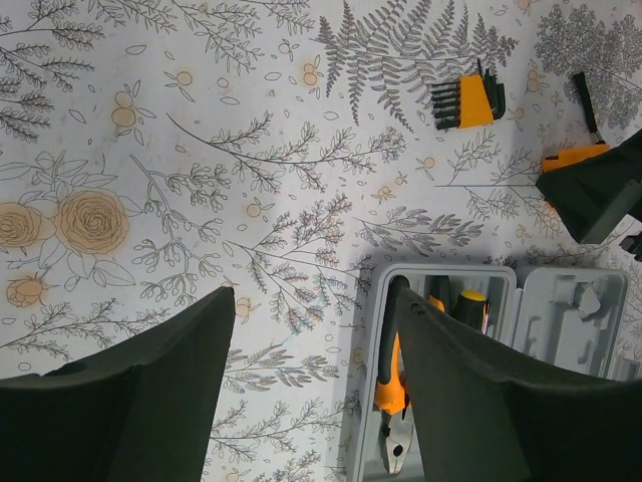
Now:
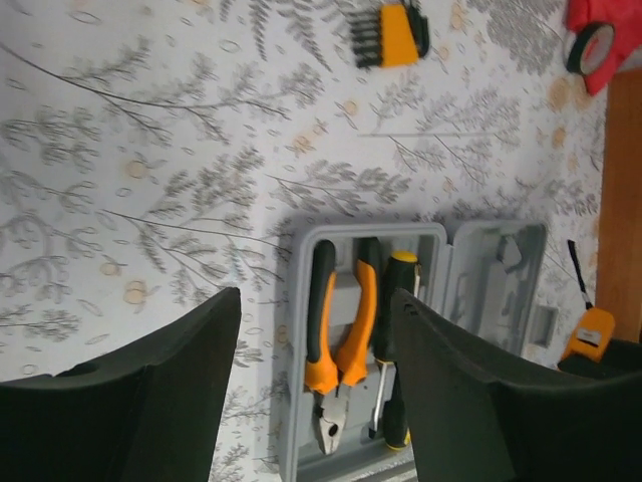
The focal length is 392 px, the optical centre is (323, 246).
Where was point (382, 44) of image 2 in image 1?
[460, 108]
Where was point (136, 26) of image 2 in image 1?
[263, 104]
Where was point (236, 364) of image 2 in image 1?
[316, 376]
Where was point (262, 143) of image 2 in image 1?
[351, 191]
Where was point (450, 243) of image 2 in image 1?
[521, 286]
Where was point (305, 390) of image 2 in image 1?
[374, 408]
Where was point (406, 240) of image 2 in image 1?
[477, 281]
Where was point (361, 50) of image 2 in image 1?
[441, 114]
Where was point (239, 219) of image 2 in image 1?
[328, 253]
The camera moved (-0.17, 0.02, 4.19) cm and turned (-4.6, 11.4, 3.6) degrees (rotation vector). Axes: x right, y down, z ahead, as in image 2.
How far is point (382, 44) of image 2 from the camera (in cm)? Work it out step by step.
Match in image 1: (460, 108)
Lens distortion: small
Without the rotation = (460, 108) rotated by (4.6, -11.4, -3.6) degrees = (370, 73)
Shift in y = 73 - 44 = 29 px
Pixels from centre = 73 - 246 = -173 px
Depth = (focal length · move down - pixels from centre · move ahead) / shift = (392 · 0.02 - (-173) · 4.19) / 29 = (7.84 - (-724.87)) / 29 = 732.71 / 29 = 25.3 cm
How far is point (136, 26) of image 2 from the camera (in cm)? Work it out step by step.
Match in image 1: (263, 104)
Lens distortion: small
Without the rotation = (263, 104) rotated by (4.6, -11.4, -3.6) degrees = (165, 65)
Shift in y = 65 - 26 = 39 px
Pixels from centre = 65 - 246 = -181 px
Depth = (focal length · move down - pixels from centre · move ahead) / shift = (392 · 0.02 - (-181) · 4.19) / 39 = (7.84 - (-758.39)) / 39 = 766.23 / 39 = 19.6 cm
